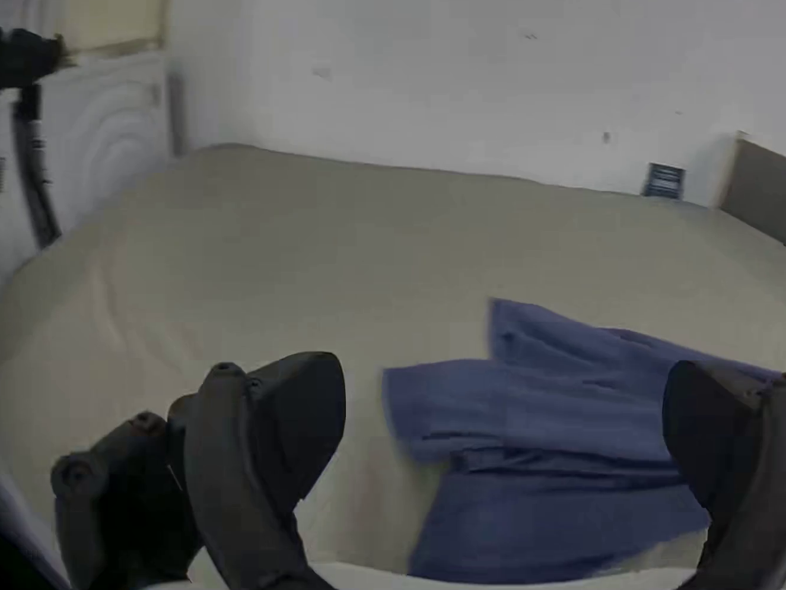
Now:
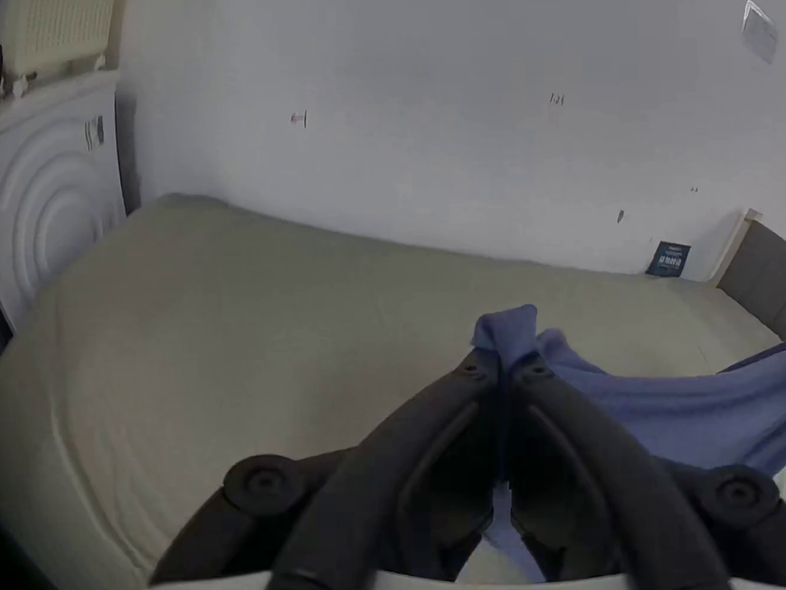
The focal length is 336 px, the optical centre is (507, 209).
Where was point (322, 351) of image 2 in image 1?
[334, 219]
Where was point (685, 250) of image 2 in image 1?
[679, 173]
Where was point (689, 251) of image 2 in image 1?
[684, 175]
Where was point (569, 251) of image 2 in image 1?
[562, 172]
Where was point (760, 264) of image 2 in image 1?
[754, 178]
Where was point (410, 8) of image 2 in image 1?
out of view
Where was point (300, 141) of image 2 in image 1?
[322, 92]
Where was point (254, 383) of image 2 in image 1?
[274, 235]
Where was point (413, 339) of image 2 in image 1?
[411, 215]
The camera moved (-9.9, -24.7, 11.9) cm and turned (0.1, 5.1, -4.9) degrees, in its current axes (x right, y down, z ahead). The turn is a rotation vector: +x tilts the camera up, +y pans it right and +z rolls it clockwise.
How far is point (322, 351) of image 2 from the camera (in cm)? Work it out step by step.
Match in image 1: (334, 219)
Lens distortion: too large to triangulate
Estimated depth ≈ 47.5 cm
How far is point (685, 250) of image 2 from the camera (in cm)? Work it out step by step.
Match in image 1: (679, 173)
Lens distortion: too large to triangulate
Estimated depth ≈ 119.1 cm
